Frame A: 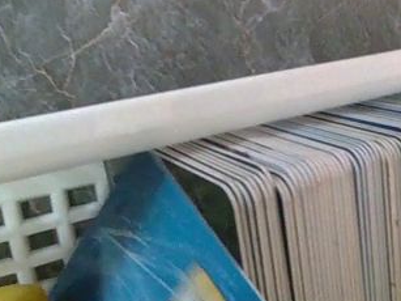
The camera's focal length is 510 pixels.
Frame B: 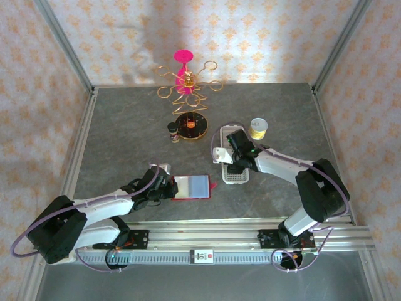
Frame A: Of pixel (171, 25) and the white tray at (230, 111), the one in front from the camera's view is the white tray at (230, 111).
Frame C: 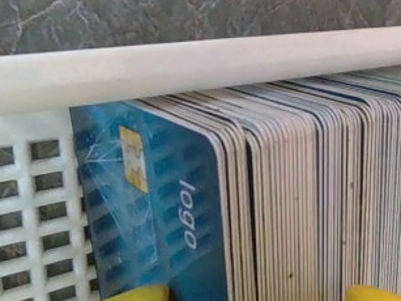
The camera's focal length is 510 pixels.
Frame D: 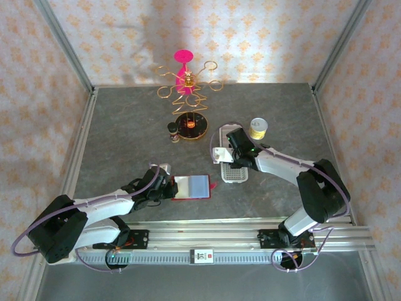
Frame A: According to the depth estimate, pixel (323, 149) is 8 cm from the camera.
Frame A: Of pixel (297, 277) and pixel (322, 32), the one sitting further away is pixel (322, 32).
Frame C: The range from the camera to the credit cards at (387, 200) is 9 cm.
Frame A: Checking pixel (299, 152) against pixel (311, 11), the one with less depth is pixel (299, 152).
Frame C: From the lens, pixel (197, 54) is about 8 cm away.
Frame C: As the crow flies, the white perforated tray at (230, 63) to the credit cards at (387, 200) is 4 cm.
